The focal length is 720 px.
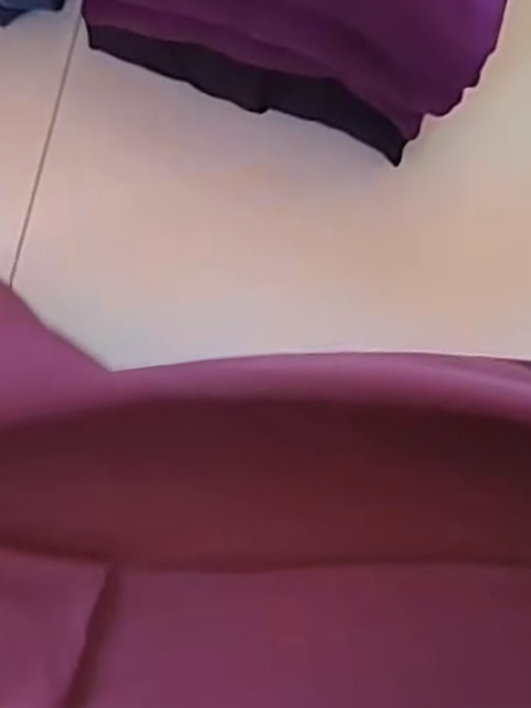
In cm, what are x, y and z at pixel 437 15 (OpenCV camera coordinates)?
(8.3, -16.5, 41.5)

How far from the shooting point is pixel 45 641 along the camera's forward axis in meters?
0.46

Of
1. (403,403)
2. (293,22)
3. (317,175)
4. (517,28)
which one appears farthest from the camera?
(317,175)

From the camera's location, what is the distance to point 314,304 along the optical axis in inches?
24.77

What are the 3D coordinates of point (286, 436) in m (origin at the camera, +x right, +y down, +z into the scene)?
(0.012, 0.059, 0.487)

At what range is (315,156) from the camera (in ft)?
2.00

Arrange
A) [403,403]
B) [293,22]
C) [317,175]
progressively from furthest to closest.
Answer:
1. [317,175]
2. [403,403]
3. [293,22]

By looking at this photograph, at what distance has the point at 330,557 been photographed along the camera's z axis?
1.583 feet

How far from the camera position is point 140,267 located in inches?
25.09

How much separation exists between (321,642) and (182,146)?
1.326 feet

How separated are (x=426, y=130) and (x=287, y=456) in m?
0.26

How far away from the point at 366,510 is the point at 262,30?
11.46 inches

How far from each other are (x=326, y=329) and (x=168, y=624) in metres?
0.28

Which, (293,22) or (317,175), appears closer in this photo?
(293,22)

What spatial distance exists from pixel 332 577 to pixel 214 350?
242 mm

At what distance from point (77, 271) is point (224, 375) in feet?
0.69

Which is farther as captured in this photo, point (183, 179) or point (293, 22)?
point (183, 179)

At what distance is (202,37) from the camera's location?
453 mm

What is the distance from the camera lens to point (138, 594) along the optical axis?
0.47 metres

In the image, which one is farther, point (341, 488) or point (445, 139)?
point (445, 139)

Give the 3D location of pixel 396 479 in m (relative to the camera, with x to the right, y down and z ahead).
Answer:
(0.083, 0.085, 0.476)

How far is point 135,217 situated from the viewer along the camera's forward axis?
2.068 feet

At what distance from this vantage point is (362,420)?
0.48 meters
